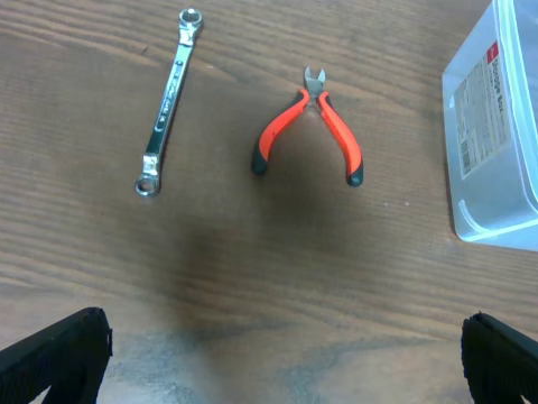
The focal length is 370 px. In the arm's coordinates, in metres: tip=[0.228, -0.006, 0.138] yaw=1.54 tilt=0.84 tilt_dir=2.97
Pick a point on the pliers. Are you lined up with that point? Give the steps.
Pliers: at (313, 91)
Spot straight below the gripper: (247, 337)
Offset right in the picture ≈ 0.045 m
Offset up in the picture ≈ 0.193 m
Picture right, in the arm's axes = (cos(yaw), sin(yaw)) = (cos(1.54), sin(1.54)) = (0.031, 1.000)
Picture up, in the arm's axes = (-sin(yaw), cos(yaw)) = (-1.000, 0.031)
Move = offset right × picture right + offset up × picture up = 0.045 × (0.031, 1.000) + 0.193 × (-1.000, 0.031) = (-0.192, 0.051) m
Goal = tip + move = (0.228, -0.006) + (-0.192, 0.051) = (0.036, 0.045) m
Distance to move = √((-0.192)² + 0.051²) = 0.199 m
Lined up (within 0.02 m)? 0.199 ≥ 0.02, so no
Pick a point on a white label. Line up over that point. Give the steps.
White label: at (484, 136)
Spot straight below the gripper: (247, 337)
Offset right in the picture ≈ 0.136 m
Offset up in the picture ≈ 0.117 m
Picture right, in the arm's axes = (cos(yaw), sin(yaw)) = (cos(1.54), sin(1.54)) = (0.031, 1.000)
Picture up, in the arm's axes = (-sin(yaw), cos(yaw)) = (-1.000, 0.031)
Move = offset right × picture right + offset up × picture up = 0.136 × (0.031, 1.000) + 0.117 × (-1.000, 0.031) = (-0.113, 0.140) m
Goal = tip + move = (0.228, -0.006) + (-0.113, 0.140) = (0.115, 0.134) m
Distance to move = √((-0.113)² + 0.140²) = 0.180 m
Lined up before moving (within 0.02 m)? 0.180 ≥ 0.02, so no
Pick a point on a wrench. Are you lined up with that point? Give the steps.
Wrench: at (151, 162)
Spot straight below the gripper: (247, 337)
Offset right in the picture ≈ -0.074 m
Offset up in the picture ≈ 0.116 m
Picture right, in the arm's axes = (cos(yaw), sin(yaw)) = (cos(1.54), sin(1.54)) = (0.031, 1.000)
Picture up, in the arm's axes = (-sin(yaw), cos(yaw)) = (-1.000, 0.031)
Move = offset right × picture right + offset up × picture up = -0.074 × (0.031, 1.000) + 0.116 × (-1.000, 0.031) = (-0.118, -0.070) m
Goal = tip + move = (0.228, -0.006) + (-0.118, -0.070) = (0.110, -0.076) m
Distance to move = √((-0.118)² + (-0.070)²) = 0.137 m
Lined up (within 0.02 m)? 0.137 ≥ 0.02, so no
